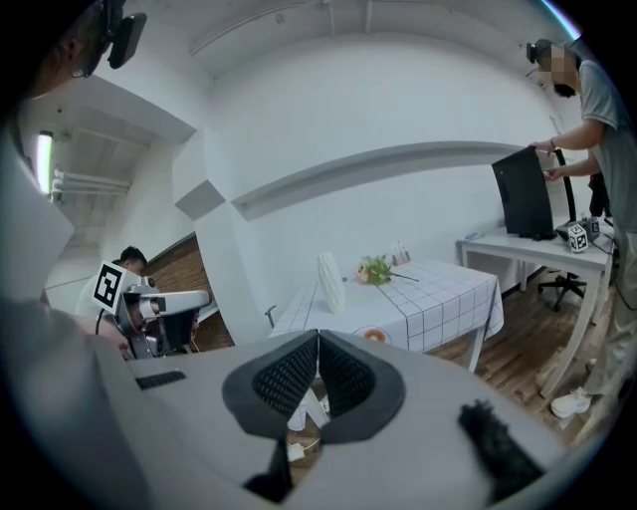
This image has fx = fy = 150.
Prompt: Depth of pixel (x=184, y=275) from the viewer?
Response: ~1.337 meters

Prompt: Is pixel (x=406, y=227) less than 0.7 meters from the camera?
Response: nope

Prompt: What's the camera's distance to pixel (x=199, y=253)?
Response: ~1.266 meters

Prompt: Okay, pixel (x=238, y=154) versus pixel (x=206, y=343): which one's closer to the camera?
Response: pixel (x=238, y=154)

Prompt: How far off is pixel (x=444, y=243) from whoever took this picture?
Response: ~0.967 meters

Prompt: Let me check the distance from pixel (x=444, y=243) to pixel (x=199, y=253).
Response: ~2.191 meters

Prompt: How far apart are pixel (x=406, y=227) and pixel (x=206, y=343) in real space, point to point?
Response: ~2.415 meters

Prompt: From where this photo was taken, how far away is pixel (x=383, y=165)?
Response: ~0.955 meters

